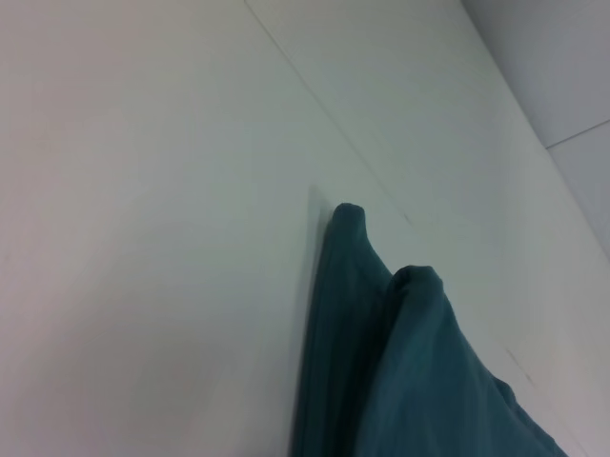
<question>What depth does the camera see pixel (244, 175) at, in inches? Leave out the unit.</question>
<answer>9.4</answer>
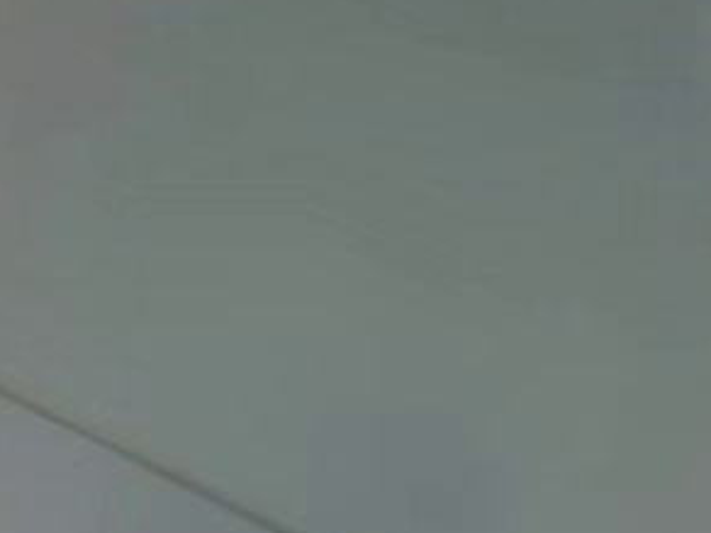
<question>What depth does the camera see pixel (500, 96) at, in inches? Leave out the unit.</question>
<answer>21.8</answer>
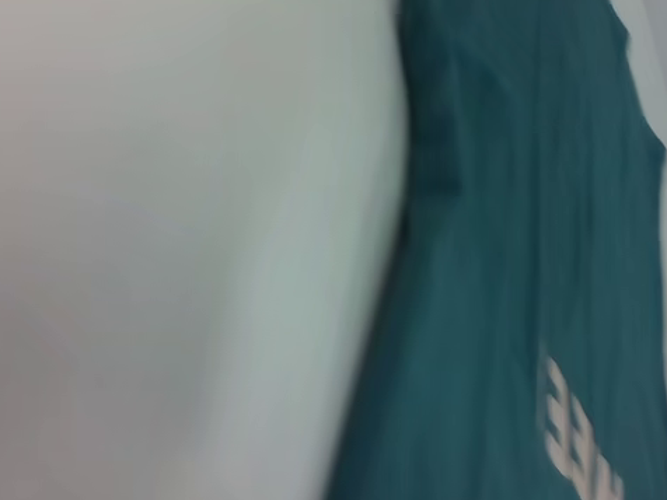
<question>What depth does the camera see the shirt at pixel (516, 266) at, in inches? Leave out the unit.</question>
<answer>15.8</answer>
